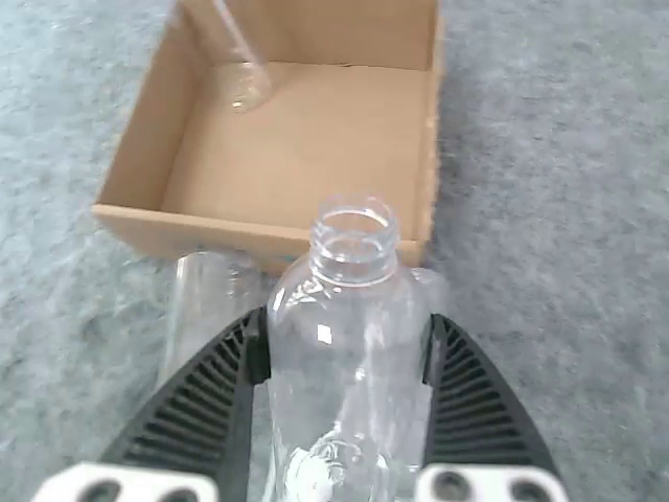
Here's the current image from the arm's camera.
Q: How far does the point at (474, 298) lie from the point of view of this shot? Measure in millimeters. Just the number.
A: 242
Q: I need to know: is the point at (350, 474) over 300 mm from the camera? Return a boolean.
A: False
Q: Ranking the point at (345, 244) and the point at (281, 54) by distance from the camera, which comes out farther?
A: point at (281, 54)
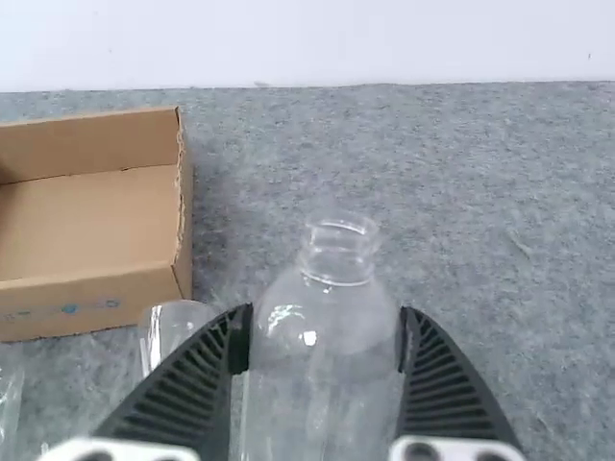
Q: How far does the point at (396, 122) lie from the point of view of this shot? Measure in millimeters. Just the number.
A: 394
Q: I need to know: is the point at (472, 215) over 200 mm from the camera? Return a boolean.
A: True
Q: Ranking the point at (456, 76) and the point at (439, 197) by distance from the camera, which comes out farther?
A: point at (456, 76)
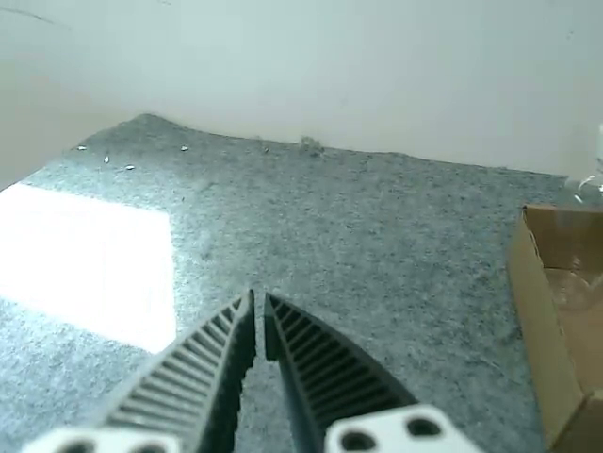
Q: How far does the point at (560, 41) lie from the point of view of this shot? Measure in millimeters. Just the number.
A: 404
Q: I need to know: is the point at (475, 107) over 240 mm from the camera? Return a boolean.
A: True
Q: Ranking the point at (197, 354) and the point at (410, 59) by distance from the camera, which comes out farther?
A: point at (410, 59)
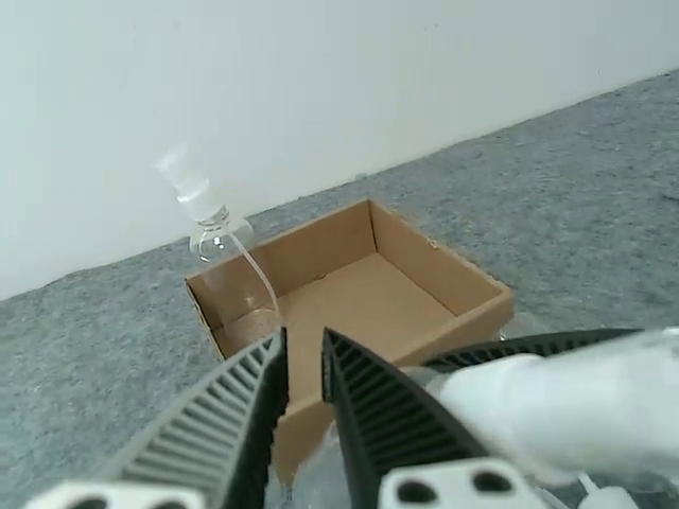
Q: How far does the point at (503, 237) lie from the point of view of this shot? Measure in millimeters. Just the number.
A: 483
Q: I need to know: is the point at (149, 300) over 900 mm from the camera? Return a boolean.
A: False
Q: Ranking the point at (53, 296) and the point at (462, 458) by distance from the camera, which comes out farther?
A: point at (53, 296)
